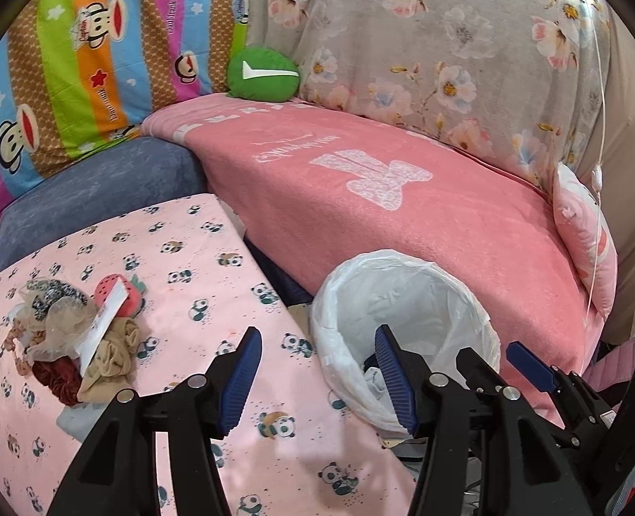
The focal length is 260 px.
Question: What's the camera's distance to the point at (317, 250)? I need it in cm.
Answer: 51.0 centimeters

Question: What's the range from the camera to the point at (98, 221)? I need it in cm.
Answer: 48.2 centimeters

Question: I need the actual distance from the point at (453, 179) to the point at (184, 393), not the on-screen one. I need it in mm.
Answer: 709 millimeters

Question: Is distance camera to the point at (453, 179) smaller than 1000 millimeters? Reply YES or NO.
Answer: YES

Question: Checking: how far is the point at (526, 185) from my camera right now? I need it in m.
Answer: 0.694 meters

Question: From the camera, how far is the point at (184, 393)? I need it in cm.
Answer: 6.8 centimeters

